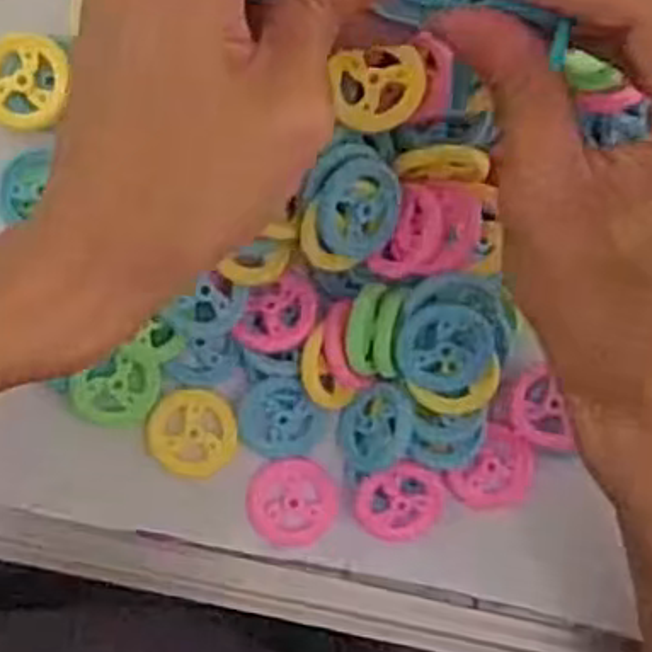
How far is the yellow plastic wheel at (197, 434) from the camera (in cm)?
34.6
